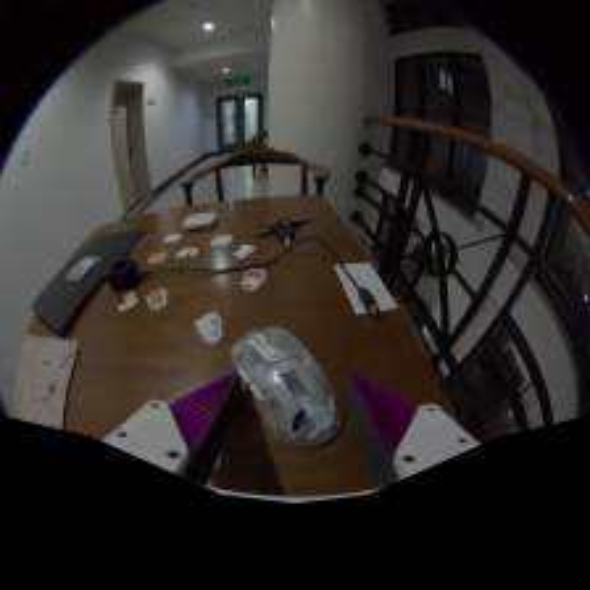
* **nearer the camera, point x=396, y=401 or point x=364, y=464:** Point x=396, y=401.
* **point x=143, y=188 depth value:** 2.78 m.
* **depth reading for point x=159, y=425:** 0.08 m.
